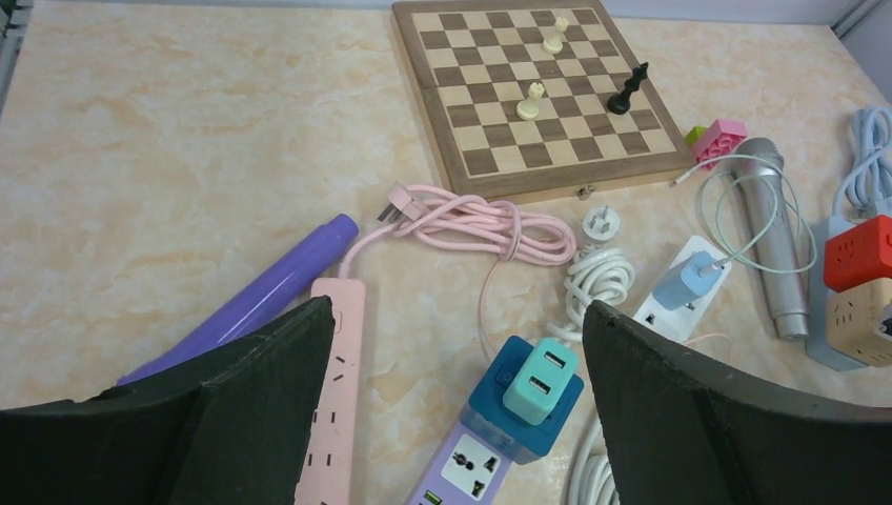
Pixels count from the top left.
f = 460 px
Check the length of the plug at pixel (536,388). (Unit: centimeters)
Around 4.7 centimeters, longest side.

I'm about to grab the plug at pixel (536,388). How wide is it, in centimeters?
It measures about 2.6 centimeters.

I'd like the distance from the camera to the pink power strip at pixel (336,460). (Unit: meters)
Maybe 0.313 meters.

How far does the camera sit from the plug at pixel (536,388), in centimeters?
Roughly 25.0 centimeters from the viewpoint.

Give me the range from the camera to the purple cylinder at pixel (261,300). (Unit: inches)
The depth is 13.8 inches.

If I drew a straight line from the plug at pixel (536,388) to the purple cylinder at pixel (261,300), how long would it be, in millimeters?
Roughly 222 millimeters.

